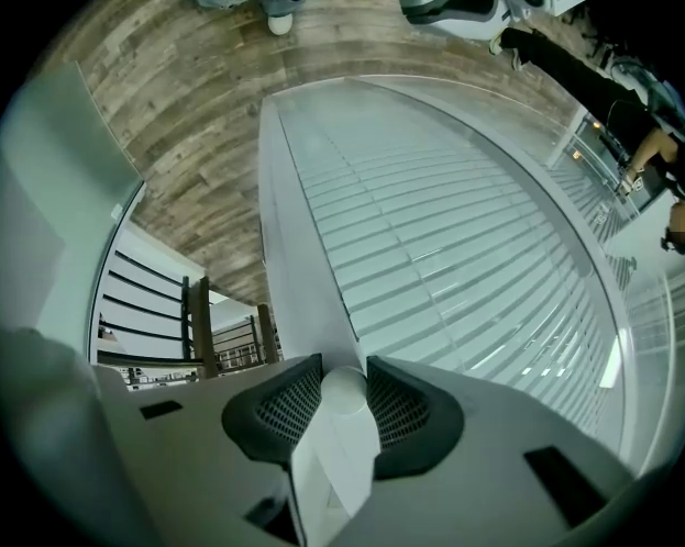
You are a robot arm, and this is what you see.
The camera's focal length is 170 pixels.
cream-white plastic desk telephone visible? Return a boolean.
false
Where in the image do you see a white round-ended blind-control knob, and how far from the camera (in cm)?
(343, 405), 9.7 centimeters
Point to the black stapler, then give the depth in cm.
no black stapler visible
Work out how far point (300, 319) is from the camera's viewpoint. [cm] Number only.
12.4
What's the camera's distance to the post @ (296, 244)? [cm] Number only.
15.0
